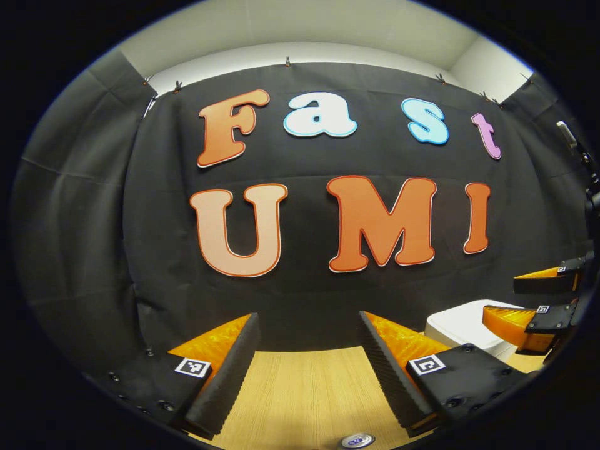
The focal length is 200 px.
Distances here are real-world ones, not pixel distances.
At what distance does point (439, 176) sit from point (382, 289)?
0.473 m

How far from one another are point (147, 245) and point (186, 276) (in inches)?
7.11

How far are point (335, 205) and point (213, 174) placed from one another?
38.9 cm

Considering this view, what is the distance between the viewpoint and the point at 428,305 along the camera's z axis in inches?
22.88

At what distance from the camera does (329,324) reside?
0.580 m

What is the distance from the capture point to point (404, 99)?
54.6 centimetres

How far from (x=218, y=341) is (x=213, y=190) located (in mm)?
554

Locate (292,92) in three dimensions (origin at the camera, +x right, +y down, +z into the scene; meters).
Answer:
(-0.029, -0.544, 0.572)

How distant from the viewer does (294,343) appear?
1.924 ft

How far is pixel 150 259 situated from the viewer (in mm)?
523

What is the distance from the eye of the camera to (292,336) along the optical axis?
584mm

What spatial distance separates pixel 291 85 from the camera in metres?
0.574

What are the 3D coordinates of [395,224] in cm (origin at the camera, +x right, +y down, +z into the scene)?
(28.5, -0.2, 55.1)

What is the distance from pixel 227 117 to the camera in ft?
1.871
